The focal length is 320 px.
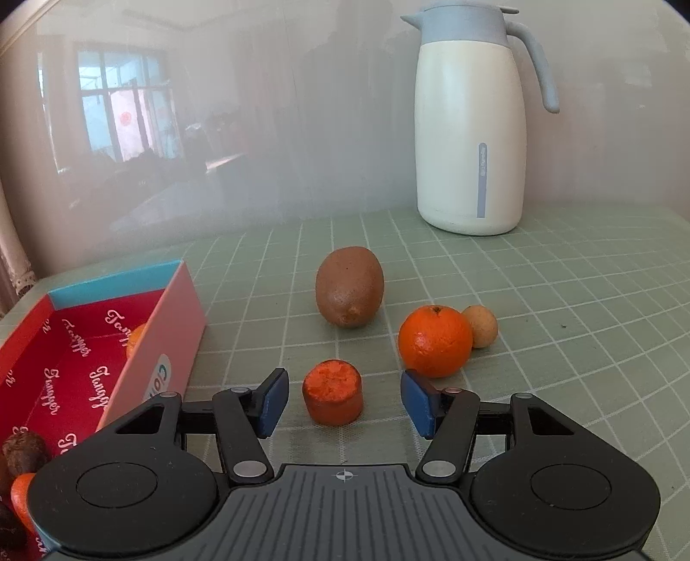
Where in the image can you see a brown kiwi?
(349,292)

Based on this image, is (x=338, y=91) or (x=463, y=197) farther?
(x=338, y=91)

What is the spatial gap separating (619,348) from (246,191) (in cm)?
44.1

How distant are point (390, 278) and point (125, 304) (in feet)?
0.729

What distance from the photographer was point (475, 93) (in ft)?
0.781

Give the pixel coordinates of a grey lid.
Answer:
[461,24]

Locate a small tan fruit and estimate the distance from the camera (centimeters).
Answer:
(481,326), 17.4 centimeters

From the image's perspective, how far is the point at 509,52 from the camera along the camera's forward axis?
0.721ft

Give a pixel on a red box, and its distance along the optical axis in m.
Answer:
(86, 371), 0.193 m

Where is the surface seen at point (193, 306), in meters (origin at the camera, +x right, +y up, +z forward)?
(-0.109, -0.006, 0.215)

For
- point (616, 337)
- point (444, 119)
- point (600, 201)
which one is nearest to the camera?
point (616, 337)

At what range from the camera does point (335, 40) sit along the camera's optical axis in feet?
0.986

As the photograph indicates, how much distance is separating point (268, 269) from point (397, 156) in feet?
0.739

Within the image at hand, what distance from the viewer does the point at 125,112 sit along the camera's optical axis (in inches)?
12.71

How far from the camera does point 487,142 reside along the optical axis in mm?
257

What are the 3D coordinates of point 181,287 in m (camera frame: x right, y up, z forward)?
(-0.109, 0.007, 0.197)

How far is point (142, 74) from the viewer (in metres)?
0.297

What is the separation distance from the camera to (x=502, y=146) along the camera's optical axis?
0.259 metres

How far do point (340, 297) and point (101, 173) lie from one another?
0.451 meters

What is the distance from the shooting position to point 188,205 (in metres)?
0.406

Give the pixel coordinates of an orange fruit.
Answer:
(134,339)

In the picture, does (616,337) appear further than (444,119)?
No

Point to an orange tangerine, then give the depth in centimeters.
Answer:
(434, 341), 15.5 centimeters
